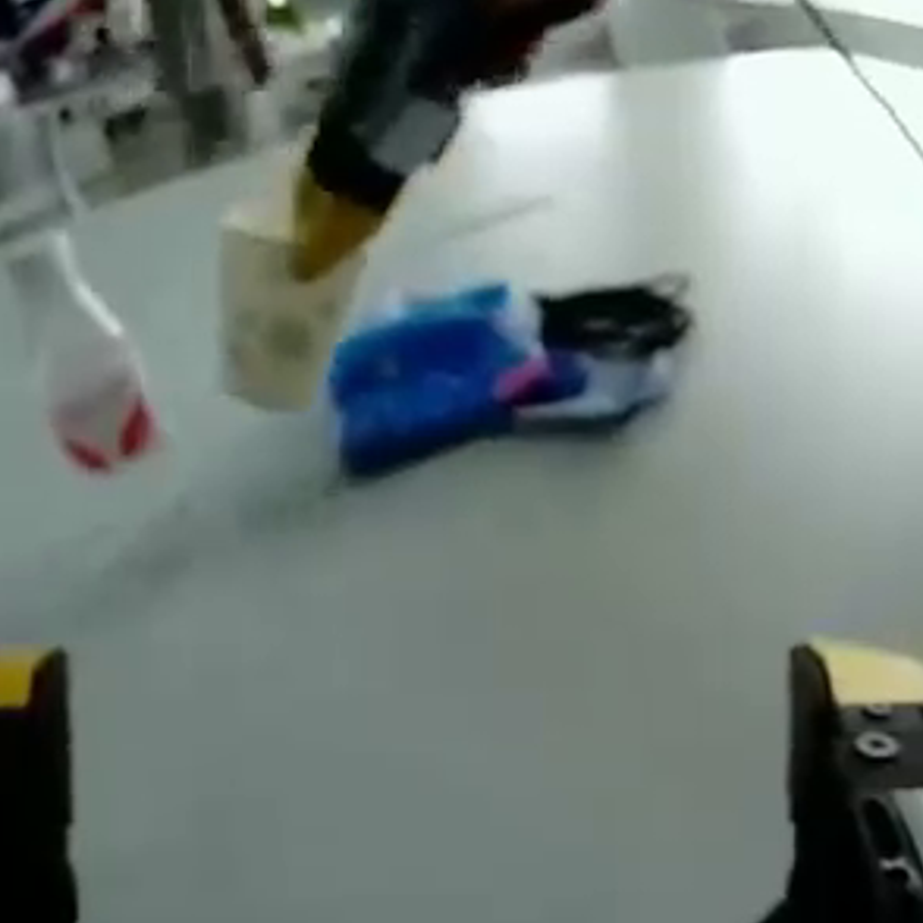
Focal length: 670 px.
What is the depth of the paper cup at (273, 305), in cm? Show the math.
True size ≈ 5.7 cm
Edge pixels: (220, 289), (340, 326)
Size in pixels = √((340 - 220)² + (326 - 289)²) = 126 px
Distance = focal length · true size / size in pixels = 670 · 5.7 / 126 = 30.3 cm
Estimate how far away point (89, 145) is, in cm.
396.2
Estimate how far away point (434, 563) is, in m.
0.310
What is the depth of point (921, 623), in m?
0.220
